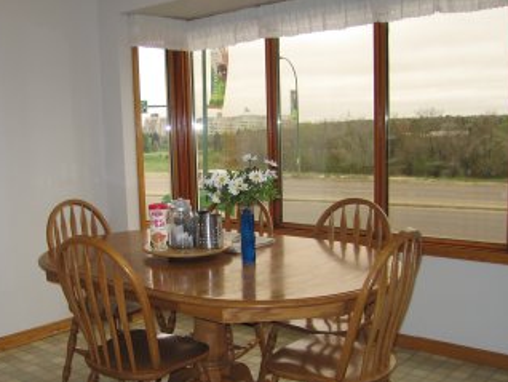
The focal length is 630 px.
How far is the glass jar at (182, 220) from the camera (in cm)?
278.5
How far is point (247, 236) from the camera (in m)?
2.605
